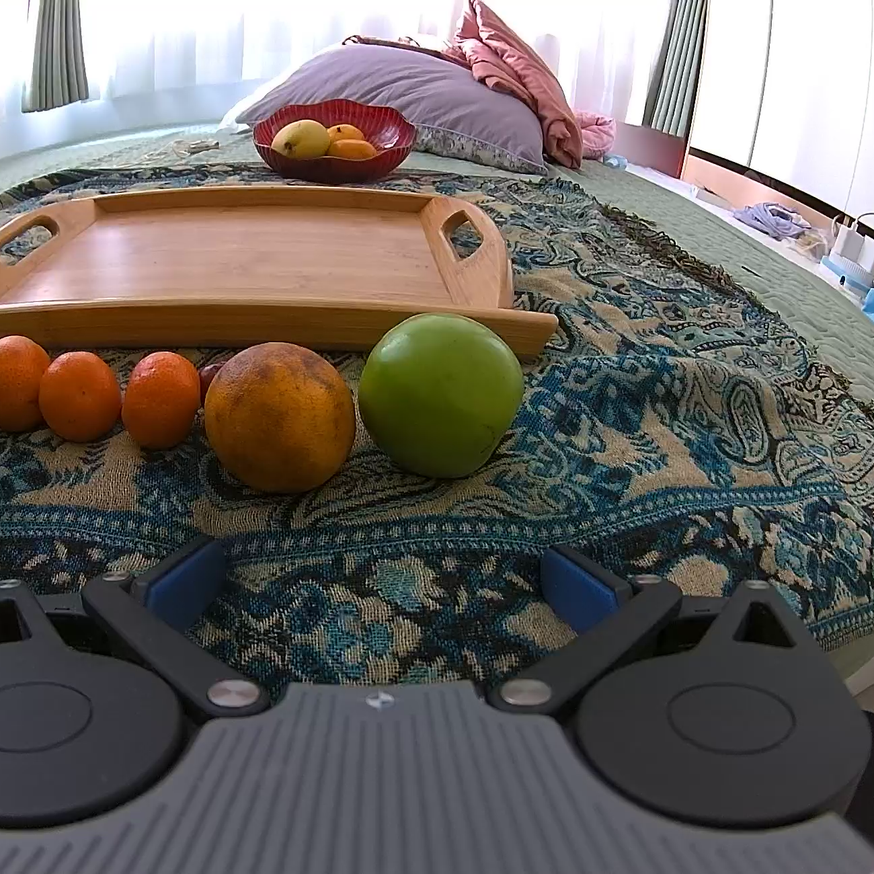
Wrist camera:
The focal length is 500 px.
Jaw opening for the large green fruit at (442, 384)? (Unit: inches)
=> About 2.0 inches across.
